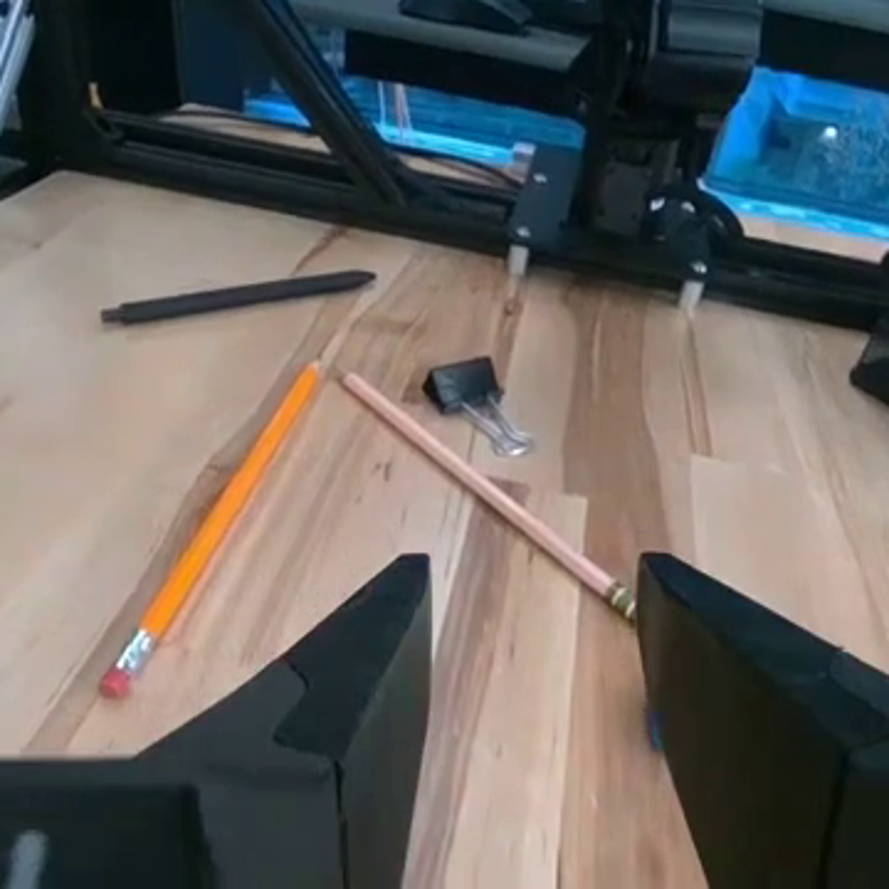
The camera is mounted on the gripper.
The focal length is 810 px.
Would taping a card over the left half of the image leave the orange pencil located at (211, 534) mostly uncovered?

no

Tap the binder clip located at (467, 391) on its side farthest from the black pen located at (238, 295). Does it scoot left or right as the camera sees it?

left

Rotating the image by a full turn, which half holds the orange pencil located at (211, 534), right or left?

left

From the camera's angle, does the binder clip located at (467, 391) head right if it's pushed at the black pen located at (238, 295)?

no

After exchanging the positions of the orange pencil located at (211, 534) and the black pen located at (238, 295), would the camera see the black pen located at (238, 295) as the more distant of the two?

no

